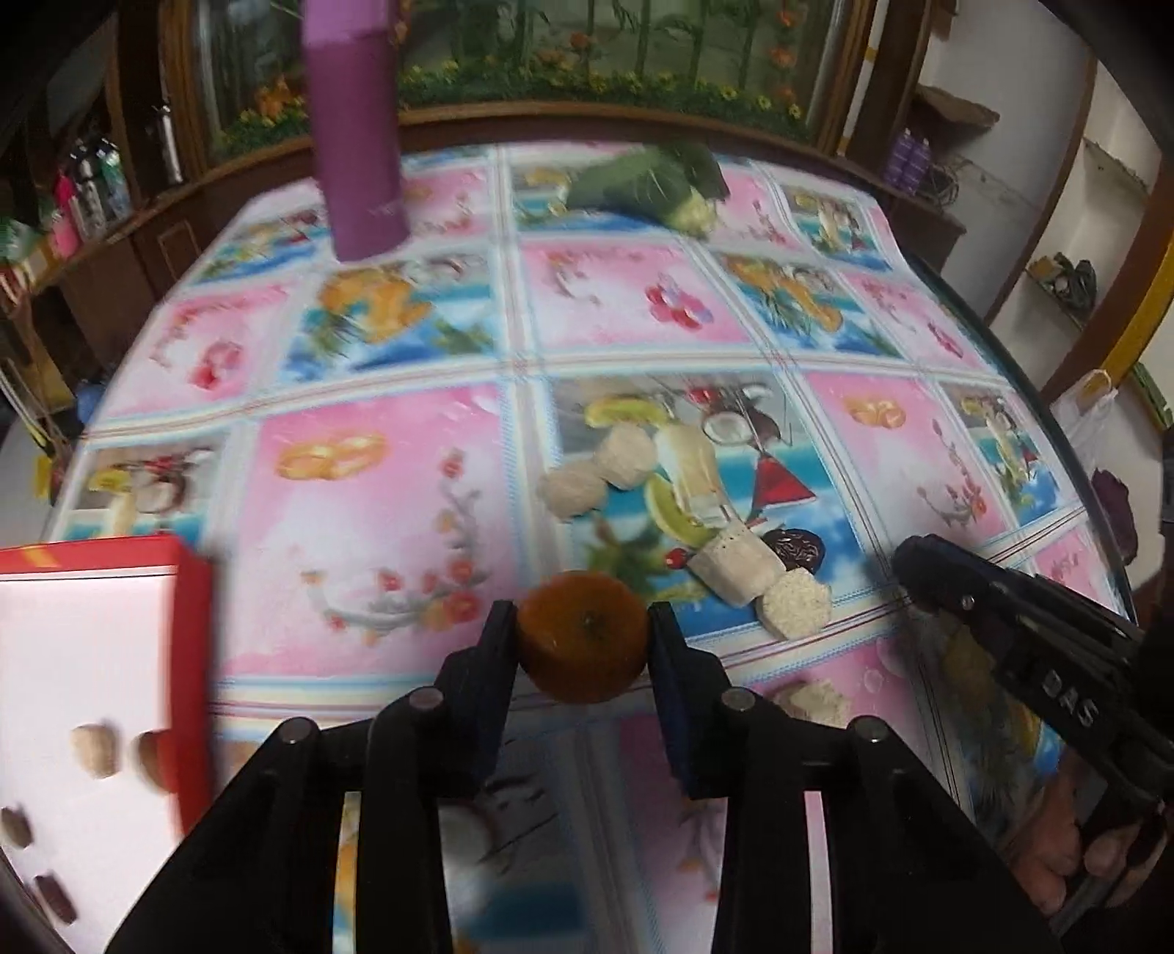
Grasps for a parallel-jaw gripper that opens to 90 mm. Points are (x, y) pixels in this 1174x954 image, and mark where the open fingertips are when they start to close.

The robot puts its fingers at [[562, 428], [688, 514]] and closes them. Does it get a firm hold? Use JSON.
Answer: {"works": true}

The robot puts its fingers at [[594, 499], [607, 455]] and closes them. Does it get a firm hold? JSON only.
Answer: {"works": false, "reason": "too_narrow"}

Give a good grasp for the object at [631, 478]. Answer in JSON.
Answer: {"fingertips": [[591, 539], [609, 423]]}

